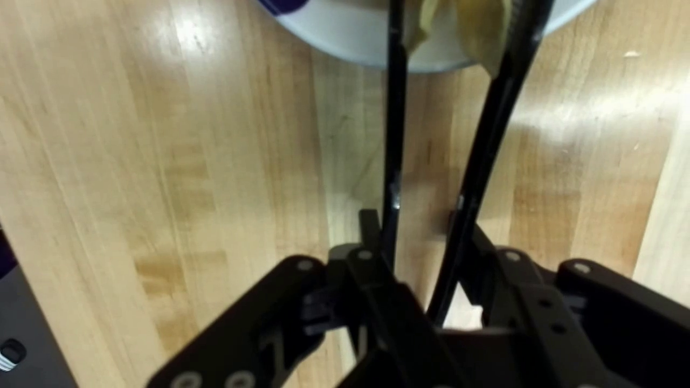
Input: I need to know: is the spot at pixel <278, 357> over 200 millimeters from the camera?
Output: nope
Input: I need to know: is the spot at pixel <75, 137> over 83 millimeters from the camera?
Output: yep
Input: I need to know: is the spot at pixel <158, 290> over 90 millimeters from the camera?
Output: yep
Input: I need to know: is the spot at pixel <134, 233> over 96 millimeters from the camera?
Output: yep
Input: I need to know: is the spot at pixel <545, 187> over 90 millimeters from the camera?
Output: yep
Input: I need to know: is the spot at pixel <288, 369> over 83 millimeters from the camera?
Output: yep
